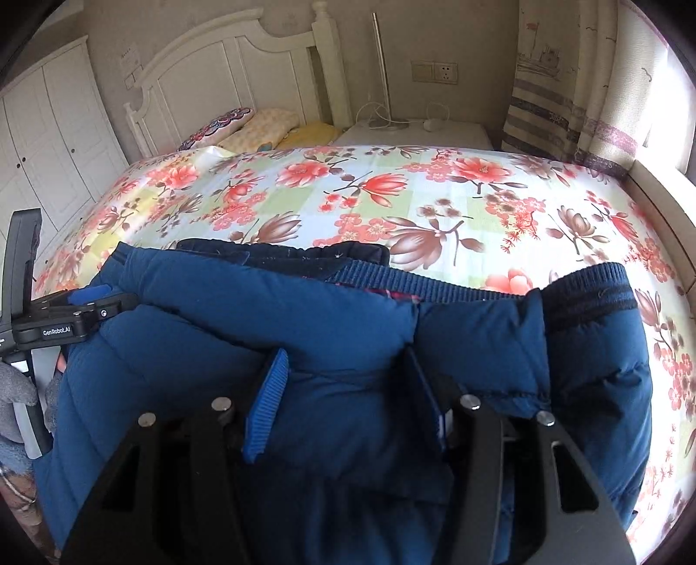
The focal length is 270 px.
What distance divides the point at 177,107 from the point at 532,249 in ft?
5.20

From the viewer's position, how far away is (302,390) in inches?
4.51

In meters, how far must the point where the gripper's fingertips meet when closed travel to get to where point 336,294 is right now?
0.03

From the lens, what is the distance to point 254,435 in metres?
0.07

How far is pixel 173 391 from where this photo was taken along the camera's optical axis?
111 millimetres

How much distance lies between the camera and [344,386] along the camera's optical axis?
116 mm

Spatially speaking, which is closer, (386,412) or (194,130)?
(386,412)

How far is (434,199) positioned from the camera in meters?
0.25

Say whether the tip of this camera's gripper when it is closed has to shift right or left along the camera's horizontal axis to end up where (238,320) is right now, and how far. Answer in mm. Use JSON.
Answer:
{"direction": "left", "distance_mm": 59}

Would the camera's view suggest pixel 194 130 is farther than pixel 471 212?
Yes

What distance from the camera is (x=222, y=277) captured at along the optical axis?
145 mm

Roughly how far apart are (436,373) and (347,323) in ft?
0.15

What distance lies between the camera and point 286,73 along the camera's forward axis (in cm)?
79.1

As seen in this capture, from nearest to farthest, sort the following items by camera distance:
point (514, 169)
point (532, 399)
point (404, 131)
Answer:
point (532, 399)
point (514, 169)
point (404, 131)

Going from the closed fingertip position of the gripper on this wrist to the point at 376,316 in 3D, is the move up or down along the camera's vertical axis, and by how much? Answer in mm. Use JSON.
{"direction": "up", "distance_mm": 23}

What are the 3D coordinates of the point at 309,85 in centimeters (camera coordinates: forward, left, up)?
(82.3, 14.7, 78.0)

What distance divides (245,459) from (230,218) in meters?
0.29

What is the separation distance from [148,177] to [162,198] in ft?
0.30

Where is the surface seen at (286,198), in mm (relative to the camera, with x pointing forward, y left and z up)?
(295, 71, 102)

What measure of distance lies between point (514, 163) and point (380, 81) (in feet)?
2.50

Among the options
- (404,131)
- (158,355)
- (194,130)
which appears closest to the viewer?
(158,355)

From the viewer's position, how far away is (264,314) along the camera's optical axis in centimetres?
13.0

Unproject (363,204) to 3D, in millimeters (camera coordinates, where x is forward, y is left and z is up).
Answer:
(261, -16, 82)

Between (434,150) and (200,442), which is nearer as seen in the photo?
(200,442)

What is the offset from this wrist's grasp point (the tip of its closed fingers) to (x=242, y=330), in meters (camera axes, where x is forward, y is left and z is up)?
(0.001, 0.055, 0.014)

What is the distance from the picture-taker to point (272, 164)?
1.225ft

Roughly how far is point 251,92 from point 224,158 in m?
0.73
